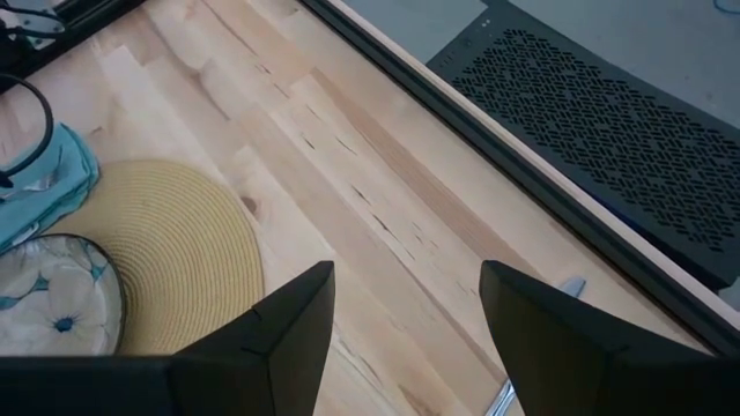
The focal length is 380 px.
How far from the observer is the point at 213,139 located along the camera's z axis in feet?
1.505

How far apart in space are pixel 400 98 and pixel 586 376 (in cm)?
41.3

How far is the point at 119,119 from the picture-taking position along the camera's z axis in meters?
0.492

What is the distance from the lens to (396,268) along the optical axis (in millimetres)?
370

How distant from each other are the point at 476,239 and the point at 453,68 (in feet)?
1.508

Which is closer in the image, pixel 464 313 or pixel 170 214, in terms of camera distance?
pixel 464 313

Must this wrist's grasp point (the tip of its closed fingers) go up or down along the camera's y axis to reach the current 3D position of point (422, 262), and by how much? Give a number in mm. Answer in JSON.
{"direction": "down", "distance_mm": 33}

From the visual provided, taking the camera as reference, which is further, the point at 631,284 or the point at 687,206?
the point at 687,206

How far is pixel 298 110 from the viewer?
1.503ft

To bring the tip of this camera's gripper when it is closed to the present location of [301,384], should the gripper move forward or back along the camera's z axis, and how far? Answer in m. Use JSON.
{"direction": "back", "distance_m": 0.036}

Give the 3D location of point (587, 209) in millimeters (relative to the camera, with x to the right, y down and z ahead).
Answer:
(205, -1, 355)

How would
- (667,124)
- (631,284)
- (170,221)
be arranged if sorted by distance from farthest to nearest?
(667,124)
(170,221)
(631,284)

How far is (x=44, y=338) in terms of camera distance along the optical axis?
0.379 m

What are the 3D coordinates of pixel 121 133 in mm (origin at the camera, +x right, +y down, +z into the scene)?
(-326, -100, 483)

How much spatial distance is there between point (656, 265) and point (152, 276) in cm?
49.3

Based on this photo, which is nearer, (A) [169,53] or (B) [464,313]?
(B) [464,313]

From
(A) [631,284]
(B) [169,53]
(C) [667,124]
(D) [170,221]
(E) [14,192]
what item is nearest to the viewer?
(A) [631,284]

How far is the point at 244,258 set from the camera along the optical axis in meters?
0.393

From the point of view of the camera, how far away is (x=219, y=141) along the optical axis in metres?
0.456

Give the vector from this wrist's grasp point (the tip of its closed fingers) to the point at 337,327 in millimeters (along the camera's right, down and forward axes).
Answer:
(-44, 93, 247)

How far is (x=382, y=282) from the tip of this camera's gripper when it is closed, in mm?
262

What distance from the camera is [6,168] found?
0.482 m

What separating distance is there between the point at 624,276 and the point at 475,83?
18.30 inches

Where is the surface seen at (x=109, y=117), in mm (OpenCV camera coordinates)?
(-352, -124, 496)

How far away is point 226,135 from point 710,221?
2.276 feet

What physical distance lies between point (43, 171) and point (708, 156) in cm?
94.6

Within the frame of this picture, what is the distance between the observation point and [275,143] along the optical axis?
444mm
